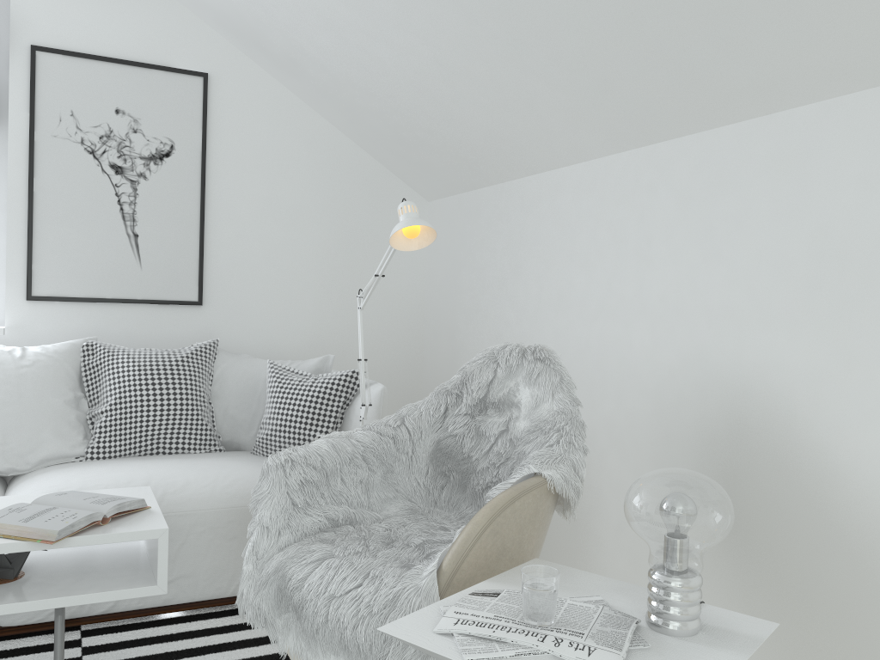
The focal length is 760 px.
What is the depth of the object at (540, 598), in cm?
130.9
